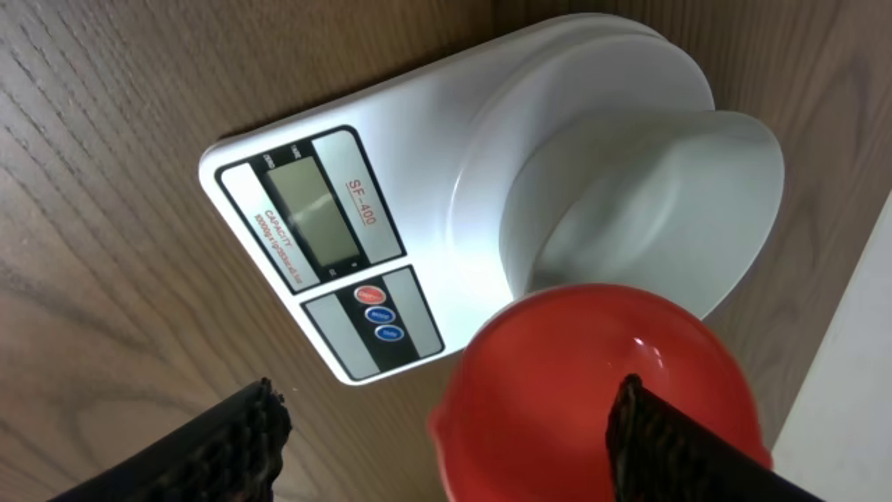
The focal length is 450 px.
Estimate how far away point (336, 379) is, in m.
0.272
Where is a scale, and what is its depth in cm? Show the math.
Pixel: (540, 166)
Edge pixels: (279, 297), (754, 120)
Size in the image = sqrt((754 - 279)**2 + (297 - 120)**2) = 507 px
Physical size ~ 20.1 cm
Depth = focal length * physical size / size in the image = 450 * 20.1 / 507 = 17.8 cm
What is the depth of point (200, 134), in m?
0.171
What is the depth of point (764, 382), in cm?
53.1
